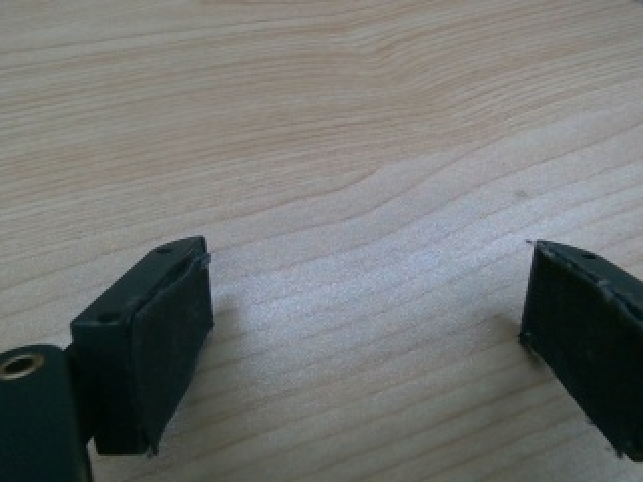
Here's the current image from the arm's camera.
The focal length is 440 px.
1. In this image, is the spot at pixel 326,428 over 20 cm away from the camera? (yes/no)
No
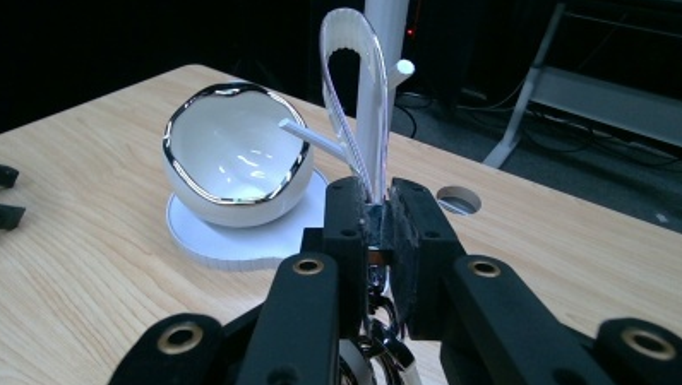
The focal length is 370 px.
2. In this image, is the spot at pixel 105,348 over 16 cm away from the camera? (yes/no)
Yes
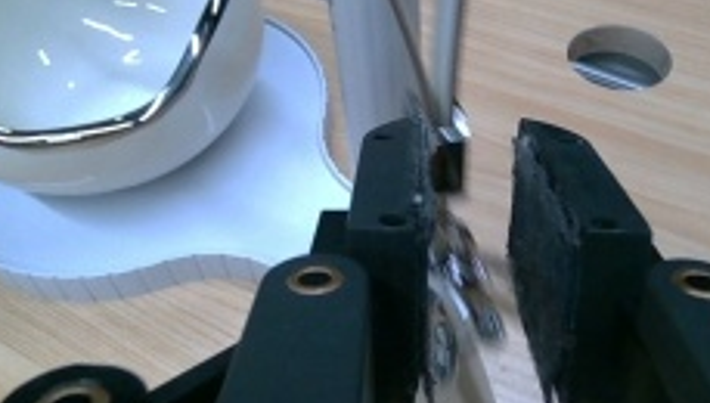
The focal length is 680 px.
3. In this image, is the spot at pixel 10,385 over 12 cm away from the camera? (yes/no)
Yes
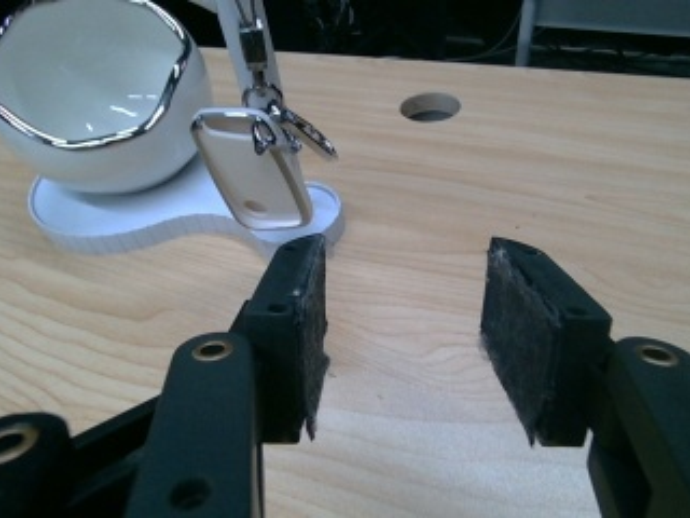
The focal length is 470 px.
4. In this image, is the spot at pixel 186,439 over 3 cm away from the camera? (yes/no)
Yes
